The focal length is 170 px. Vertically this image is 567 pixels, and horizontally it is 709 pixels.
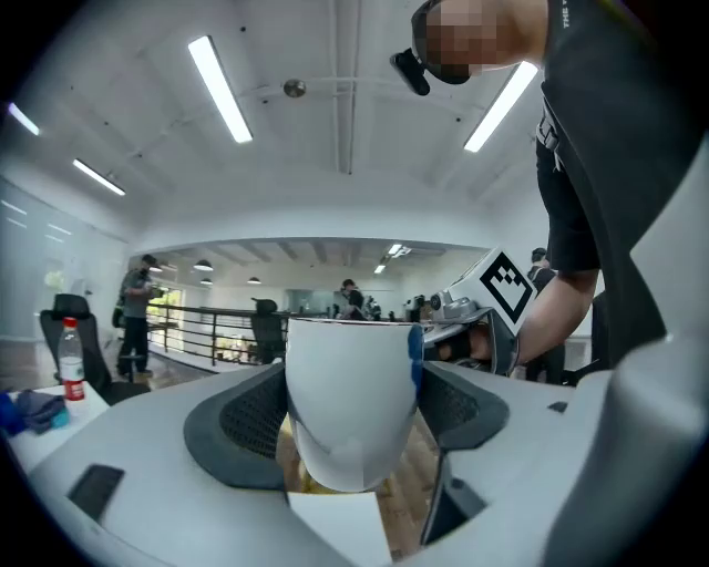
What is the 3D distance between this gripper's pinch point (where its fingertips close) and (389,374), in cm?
5.4

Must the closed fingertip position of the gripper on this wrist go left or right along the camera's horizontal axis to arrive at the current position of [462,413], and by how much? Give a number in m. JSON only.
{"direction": "right", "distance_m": 0.032}

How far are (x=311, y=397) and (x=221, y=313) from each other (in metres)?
3.186

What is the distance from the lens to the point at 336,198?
8.430 feet

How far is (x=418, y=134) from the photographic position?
6.268ft

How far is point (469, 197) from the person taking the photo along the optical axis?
2.697 metres

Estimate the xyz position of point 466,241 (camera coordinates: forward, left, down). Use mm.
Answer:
(2556, -1924, -721)

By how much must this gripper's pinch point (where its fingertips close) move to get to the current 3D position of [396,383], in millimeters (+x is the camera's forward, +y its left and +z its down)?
(-50, -8, -13)

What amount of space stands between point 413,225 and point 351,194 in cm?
114.7

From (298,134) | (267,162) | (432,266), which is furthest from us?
(432,266)

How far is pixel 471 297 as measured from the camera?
0.465 ft

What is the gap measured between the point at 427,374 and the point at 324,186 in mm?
3100

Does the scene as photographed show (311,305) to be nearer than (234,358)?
No

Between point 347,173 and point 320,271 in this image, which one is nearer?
point 347,173

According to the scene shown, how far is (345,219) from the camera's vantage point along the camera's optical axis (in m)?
2.516

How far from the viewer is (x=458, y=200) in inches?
105.24

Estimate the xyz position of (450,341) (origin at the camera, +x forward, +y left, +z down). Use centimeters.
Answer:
(14.1, -8.9, 5.5)

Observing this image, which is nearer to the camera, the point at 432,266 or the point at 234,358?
the point at 234,358

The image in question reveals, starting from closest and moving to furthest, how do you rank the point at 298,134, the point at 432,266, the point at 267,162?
1. the point at 298,134
2. the point at 267,162
3. the point at 432,266

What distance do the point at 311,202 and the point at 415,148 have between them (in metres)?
1.912

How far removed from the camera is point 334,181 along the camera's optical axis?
2.627m

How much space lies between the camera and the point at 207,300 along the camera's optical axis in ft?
14.859

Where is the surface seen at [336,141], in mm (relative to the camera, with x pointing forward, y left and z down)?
(2085, 303, -2169)

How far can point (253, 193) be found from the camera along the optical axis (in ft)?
8.256

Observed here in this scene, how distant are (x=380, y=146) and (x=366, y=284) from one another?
12.891 ft

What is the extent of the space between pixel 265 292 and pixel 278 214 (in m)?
3.283

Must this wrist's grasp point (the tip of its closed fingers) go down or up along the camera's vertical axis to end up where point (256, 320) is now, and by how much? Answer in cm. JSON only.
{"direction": "down", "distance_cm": 28.4}
